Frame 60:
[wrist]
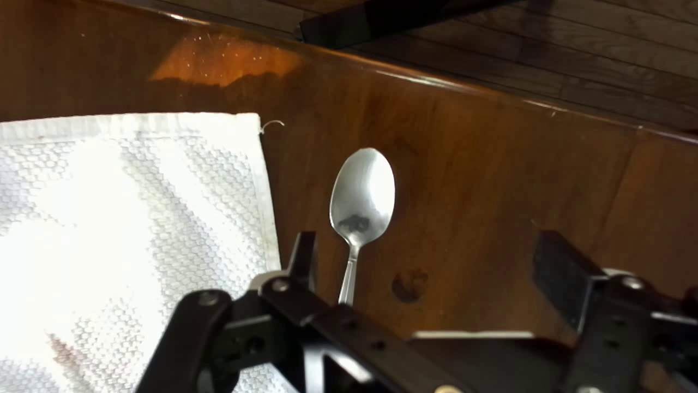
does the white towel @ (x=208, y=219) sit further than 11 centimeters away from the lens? Yes
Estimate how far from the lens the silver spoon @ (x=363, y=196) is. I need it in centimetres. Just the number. 21.4
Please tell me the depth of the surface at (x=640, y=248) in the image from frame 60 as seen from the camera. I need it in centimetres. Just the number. 22.6
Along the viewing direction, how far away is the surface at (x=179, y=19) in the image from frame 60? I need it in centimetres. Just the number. 20.5
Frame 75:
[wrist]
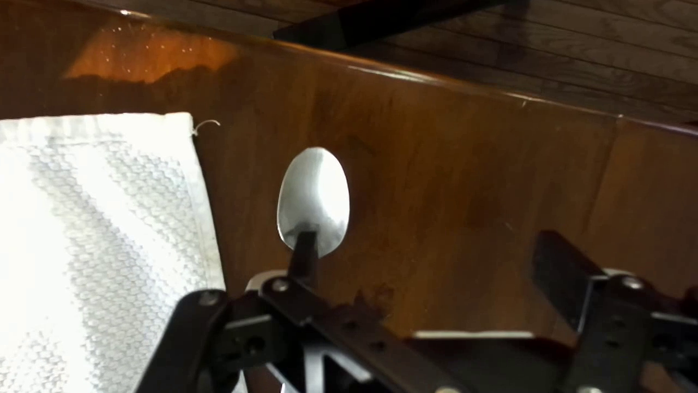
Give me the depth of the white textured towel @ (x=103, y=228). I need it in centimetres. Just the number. 19.1
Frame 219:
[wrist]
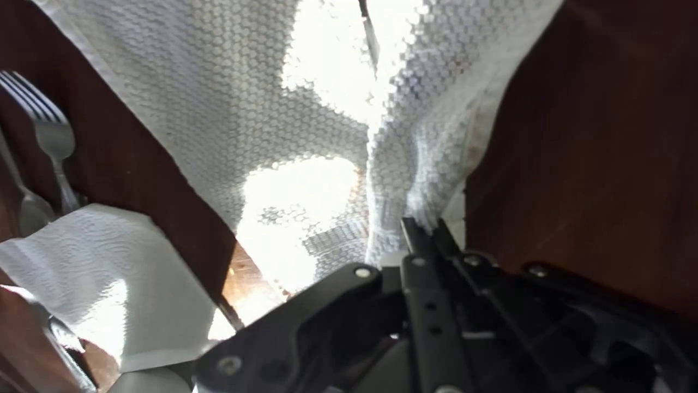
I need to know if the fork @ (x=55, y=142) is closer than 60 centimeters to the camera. Yes
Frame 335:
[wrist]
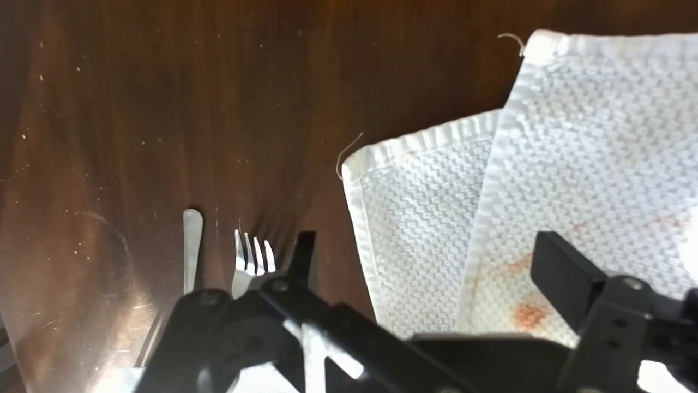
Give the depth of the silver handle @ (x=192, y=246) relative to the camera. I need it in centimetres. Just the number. 25.7
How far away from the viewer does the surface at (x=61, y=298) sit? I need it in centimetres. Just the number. 30.6
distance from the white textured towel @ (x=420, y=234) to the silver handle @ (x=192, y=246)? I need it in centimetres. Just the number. 14.6
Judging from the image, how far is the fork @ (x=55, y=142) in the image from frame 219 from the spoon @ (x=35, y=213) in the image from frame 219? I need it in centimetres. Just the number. 7.5
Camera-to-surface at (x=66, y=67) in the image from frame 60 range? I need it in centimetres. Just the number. 21.0
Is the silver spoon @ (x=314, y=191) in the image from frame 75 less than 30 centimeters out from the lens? Yes
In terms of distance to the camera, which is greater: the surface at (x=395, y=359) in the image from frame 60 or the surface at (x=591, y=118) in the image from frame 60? surface at (x=591, y=118) in the image from frame 60
